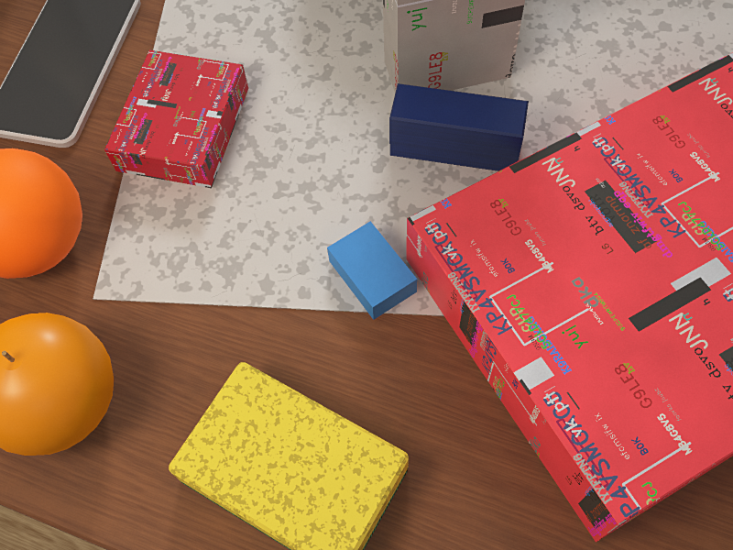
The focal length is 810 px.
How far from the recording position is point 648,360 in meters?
0.437

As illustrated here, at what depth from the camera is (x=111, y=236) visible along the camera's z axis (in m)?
0.547

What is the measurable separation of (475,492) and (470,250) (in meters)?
0.138

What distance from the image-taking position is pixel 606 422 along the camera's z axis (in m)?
0.422

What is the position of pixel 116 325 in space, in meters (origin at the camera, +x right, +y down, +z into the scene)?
(-0.159, 0.032, 0.518)

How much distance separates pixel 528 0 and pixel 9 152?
392 mm

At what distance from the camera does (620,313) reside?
0.450 meters

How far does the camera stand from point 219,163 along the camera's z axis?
56.7cm

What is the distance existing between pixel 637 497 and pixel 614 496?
11mm

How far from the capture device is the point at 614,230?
0.473 m

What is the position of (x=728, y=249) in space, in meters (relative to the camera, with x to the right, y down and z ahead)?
(0.207, -0.014, 0.465)

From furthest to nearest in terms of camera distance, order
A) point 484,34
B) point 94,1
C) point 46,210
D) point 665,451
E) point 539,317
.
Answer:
point 94,1, point 484,34, point 46,210, point 539,317, point 665,451

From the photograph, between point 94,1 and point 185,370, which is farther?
point 94,1

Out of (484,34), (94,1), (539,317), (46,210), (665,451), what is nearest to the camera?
(665,451)

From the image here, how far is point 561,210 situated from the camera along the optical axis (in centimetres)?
48.1

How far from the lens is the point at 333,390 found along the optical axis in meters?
0.493

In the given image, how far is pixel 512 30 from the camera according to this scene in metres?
0.551

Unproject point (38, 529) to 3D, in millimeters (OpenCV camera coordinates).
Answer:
(-532, 413, 1324)

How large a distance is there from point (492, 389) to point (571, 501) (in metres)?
0.078

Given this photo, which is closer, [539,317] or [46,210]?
[539,317]

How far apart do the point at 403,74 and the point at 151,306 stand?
0.231 m

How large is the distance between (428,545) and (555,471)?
0.268ft

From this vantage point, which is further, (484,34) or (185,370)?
(484,34)
